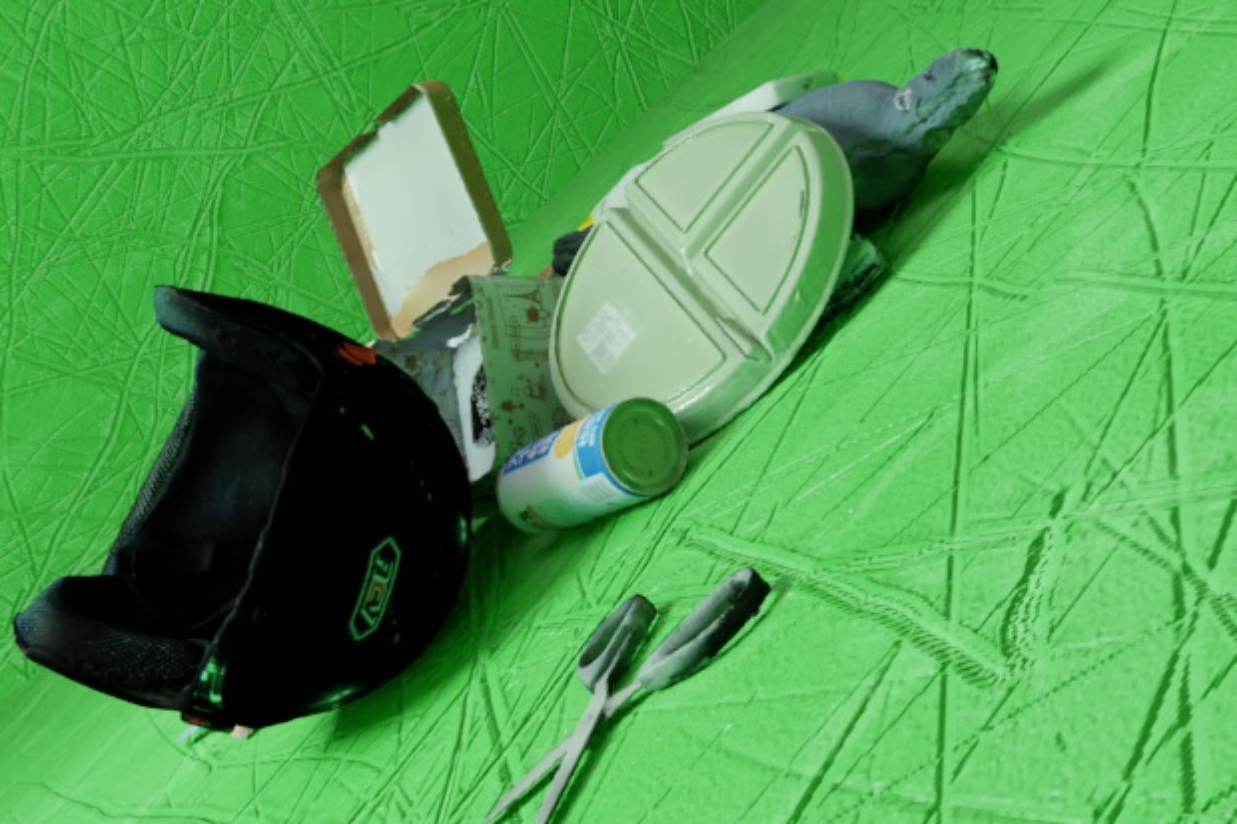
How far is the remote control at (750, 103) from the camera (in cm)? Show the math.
Opposite edges: (666, 139), (836, 81)
Real span across the view ≈ 12.3 cm
Apparent span = √((836 - 666)² + (139 - 81)²) = 180 px
Focal length ≈ 1830 px
Distance = focal length · real span / apparent span = 1830 · 12.3 / 180 = 125.0 cm
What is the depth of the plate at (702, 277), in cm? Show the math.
Opposite edges: (702, 121), (702, 438)
Real span across the view ≈ 18.4 cm
Apparent span = 438 - 121 = 317 px
Distance = focal length · real span / apparent span = 1830 · 18.4 / 317 = 106.2 cm
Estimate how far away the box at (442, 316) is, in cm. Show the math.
Opposite edges: (367, 128), (541, 438)
Real span across the view ≈ 23.4 cm
Apparent span = √((541 - 367)² + (438 - 128)²) = 355 px
Distance = focal length · real span / apparent span = 1830 · 23.4 / 355 = 120.6 cm
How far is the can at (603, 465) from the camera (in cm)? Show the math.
Opposite edges: (498, 509), (684, 432)
Real span across the view ≈ 11.1 cm
Apparent span = √((684 - 498)² + (509 - 432)²) = 201 px
Distance = focal length · real span / apparent span = 1830 · 11.1 / 201 = 101.1 cm
